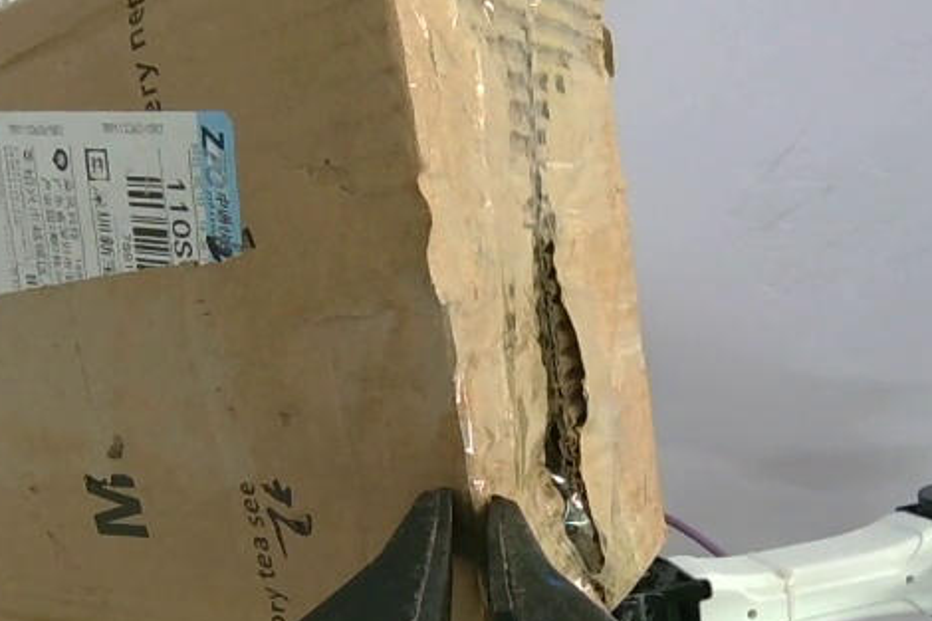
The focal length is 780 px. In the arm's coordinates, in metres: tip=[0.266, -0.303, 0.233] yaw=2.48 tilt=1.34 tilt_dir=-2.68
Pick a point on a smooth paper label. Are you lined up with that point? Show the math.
Smooth paper label: at (2, 201)
Spot straight below the gripper: (235, 520)
Offset right in the picture ≈ -0.041 m
Offset up in the picture ≈ 0.069 m
Picture right, in the arm's axes = (cos(yaw), sin(yaw)) = (cos(2.48), sin(2.48)) = (-0.789, 0.614)
Picture up, in the arm's axes = (-sin(yaw), cos(yaw)) = (-0.614, -0.789)
Move = offset right × picture right + offset up × picture up = -0.041 × (-0.789, 0.614) + 0.069 × (-0.614, -0.789) = (-0.010, -0.080) m
Target = tip + move = (0.266, -0.303) + (-0.010, -0.080) = (0.256, -0.383) m
Distance to move = √((-0.010)² + (-0.080)²) = 0.081 m
Lined up (within 0.02 m)? 0.081 ≥ 0.02, so no
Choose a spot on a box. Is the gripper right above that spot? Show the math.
Box: at (157, 455)
Spot straight below the gripper: (235, 520)
Offset right in the picture ≈ -0.011 m
Offset up in the picture ≈ 0.014 m
Picture right, in the arm's axes = (cos(yaw), sin(yaw)) = (cos(2.48), sin(2.48)) = (-0.789, 0.614)
Picture up, in the arm's axes = (-sin(yaw), cos(yaw)) = (-0.614, -0.789)
Move = offset right × picture right + offset up × picture up = -0.011 × (-0.789, 0.614) + 0.014 × (-0.614, -0.789) = (0.000, -0.018) m
Target = tip + move = (0.266, -0.303) + (0.000, -0.018) = (0.266, -0.321) m
Distance to move = √(0.000² + (-0.018)²) = 0.018 m
Lined up (within 0.02 m)? 0.018 < 0.02, so yes
